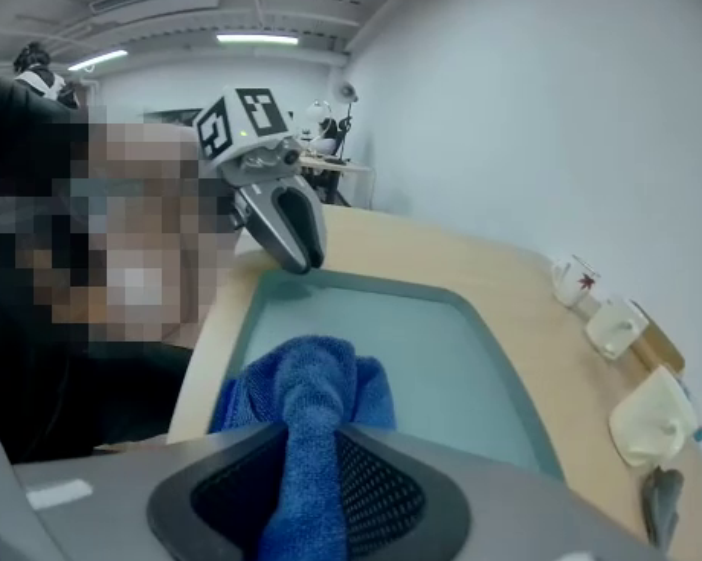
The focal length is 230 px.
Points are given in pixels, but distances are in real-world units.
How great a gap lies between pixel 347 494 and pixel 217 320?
0.525ft

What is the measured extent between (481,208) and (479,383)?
1.16 m

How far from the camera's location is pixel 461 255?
1.497ft

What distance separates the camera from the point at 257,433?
79mm

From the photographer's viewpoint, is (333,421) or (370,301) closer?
(333,421)

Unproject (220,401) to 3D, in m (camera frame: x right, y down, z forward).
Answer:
(-0.080, 0.075, 0.116)

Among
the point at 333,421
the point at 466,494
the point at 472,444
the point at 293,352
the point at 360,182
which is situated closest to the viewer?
the point at 466,494

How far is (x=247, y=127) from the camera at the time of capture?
0.18 meters

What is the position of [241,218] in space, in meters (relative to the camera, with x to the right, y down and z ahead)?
(-0.108, -0.065, 0.215)

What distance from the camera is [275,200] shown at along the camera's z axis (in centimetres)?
22.0

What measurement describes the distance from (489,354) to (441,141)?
5.194 feet

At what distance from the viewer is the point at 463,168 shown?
1221mm

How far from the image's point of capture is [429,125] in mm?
1491

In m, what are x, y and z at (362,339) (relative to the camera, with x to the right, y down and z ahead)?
(0.011, 0.051, 0.199)

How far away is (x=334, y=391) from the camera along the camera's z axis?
0.358 feet

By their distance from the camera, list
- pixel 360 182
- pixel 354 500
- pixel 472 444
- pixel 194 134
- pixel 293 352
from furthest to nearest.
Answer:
pixel 360 182 → pixel 194 134 → pixel 472 444 → pixel 293 352 → pixel 354 500

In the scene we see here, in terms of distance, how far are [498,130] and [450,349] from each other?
50.34 inches

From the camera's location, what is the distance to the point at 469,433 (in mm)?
145

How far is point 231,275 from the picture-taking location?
226 millimetres

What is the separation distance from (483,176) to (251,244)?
4.076 feet

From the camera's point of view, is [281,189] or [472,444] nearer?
[472,444]

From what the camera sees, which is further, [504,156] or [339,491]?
[504,156]

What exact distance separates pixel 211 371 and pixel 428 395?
0.540 feet
